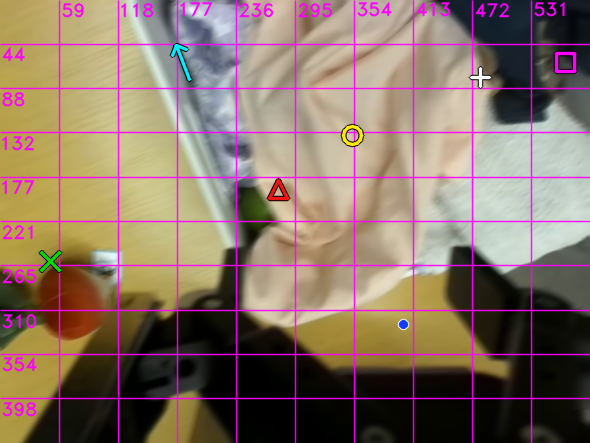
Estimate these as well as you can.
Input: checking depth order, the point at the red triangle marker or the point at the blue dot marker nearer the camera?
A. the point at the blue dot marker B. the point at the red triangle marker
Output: B.
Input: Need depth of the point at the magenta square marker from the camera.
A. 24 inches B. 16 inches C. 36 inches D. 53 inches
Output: B.
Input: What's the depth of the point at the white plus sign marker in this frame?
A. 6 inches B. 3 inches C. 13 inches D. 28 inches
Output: C.
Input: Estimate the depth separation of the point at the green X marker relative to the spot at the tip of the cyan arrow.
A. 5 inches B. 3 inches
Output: A.
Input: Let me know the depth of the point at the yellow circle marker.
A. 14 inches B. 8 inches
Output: A.
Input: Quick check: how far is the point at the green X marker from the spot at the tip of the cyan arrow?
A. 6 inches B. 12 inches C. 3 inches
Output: B.
